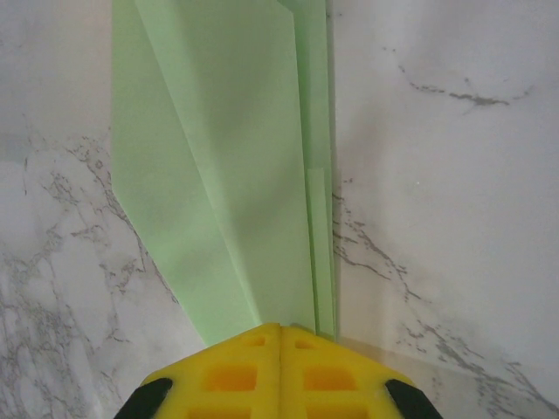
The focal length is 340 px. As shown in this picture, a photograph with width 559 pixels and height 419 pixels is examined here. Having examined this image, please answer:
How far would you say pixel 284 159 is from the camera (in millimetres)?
91

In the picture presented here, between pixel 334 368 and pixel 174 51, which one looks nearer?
pixel 334 368

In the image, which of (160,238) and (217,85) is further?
(160,238)

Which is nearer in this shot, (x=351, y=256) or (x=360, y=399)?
(x=360, y=399)

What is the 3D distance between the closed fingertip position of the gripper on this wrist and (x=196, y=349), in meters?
0.039

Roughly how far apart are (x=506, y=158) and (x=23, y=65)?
235 mm

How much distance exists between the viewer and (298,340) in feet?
0.266

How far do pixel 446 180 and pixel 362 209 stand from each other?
0.019 m

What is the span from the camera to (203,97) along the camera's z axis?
0.107 meters

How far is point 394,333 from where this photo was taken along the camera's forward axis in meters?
0.078

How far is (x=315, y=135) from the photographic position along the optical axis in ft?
0.283

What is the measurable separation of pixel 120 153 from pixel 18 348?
0.161 metres

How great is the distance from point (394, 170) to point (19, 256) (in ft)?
0.732

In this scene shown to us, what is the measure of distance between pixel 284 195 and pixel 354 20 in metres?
0.045

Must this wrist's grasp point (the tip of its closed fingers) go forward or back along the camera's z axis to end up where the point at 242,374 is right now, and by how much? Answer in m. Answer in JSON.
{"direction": "back", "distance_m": 0.022}

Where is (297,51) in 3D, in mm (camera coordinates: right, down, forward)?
(5, -41, 87)

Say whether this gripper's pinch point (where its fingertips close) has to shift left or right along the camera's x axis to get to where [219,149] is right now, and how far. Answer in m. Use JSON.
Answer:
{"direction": "left", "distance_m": 0.019}

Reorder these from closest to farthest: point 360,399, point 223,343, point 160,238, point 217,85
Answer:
point 360,399 < point 223,343 < point 217,85 < point 160,238

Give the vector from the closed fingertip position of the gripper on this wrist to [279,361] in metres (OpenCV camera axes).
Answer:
(-0.001, -0.005, -0.023)

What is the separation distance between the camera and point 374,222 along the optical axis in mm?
80

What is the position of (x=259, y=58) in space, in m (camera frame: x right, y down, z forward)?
(-0.005, -0.042, 0.093)

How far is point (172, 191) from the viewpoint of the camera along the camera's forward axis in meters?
0.121

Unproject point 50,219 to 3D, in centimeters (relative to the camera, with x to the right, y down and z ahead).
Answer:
(-11.9, 0.4, 17.7)

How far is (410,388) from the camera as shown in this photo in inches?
2.41

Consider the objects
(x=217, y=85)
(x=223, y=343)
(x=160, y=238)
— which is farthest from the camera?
(x=160, y=238)

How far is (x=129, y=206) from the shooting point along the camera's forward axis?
5.35 inches

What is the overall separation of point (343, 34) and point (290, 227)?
0.049 meters
